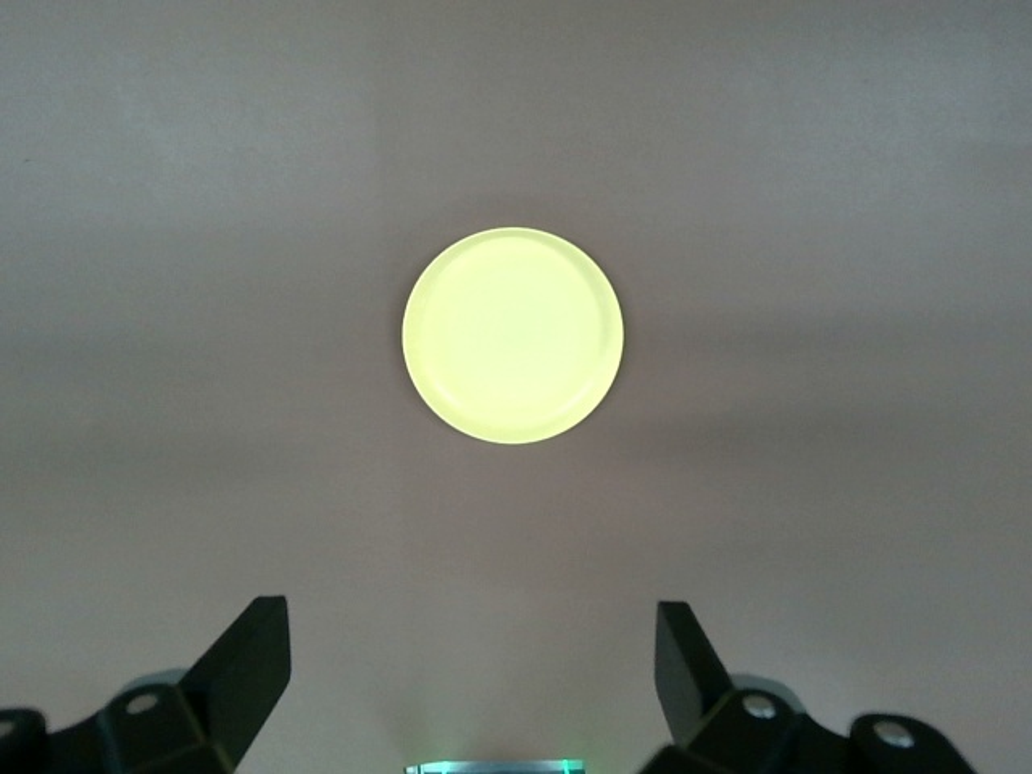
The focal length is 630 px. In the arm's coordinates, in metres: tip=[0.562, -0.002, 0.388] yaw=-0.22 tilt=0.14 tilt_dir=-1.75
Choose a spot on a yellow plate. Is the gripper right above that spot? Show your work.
Yellow plate: pixel (513, 323)
Going straight down, the gripper lands at: (499, 343)
Gap right in the image ≈ 0.013 m
Gap up in the image ≈ 0.017 m
Image right, in the arm's axes = (cos(yaw), sin(yaw)) = (cos(-0.22), sin(-0.22)) = (0.976, -0.218)
Image up, in the arm's axes = (-sin(yaw), cos(yaw)) = (0.218, 0.976)
Move = gap right × image right + gap up × image up = 0.013 × (0.976, -0.218) + 0.017 × (0.218, 0.976) = (0.016, 0.014) m
Target = tip + move = (0.562, -0.002) + (0.016, 0.014) = (0.578, 0.012) m
Distance to move = √(0.016² + 0.014²) = 0.021 m
Lined up (within 0.02 m)? 0.021 ≥ 0.02, so no
